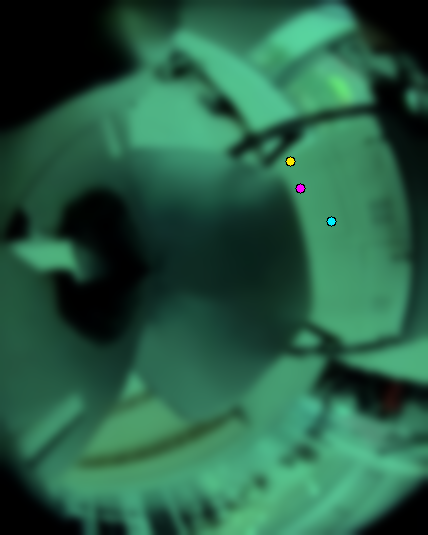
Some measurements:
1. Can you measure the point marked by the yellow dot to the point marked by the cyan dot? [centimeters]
approx. 43 centimetres
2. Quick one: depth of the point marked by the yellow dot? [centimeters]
approx. 57 centimetres
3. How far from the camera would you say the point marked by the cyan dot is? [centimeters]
approx. 51 centimetres
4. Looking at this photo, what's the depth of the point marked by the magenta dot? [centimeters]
approx. 59 centimetres
